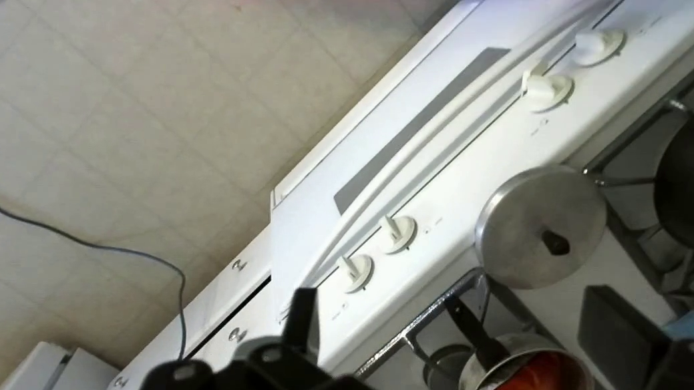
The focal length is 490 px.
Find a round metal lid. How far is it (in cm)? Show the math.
Position in the image: (532, 210)
Endpoints: (504, 284), (575, 169)
Size in the image = √((575 − 504)² + (284 − 169)²) = 135 px
Real size ≈ 15.0 cm
Depth = focal length × real size / size in the image = 490 × 15.0 / 135 = 54.4 cm
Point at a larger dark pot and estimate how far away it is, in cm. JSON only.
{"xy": [684, 180], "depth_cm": 50.5}
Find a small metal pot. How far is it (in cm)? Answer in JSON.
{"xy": [469, 374], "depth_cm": 59.1}
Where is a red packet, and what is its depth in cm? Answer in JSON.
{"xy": [524, 386], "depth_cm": 56.8}
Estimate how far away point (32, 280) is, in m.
1.442
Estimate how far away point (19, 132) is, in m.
1.279
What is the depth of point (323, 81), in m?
1.365
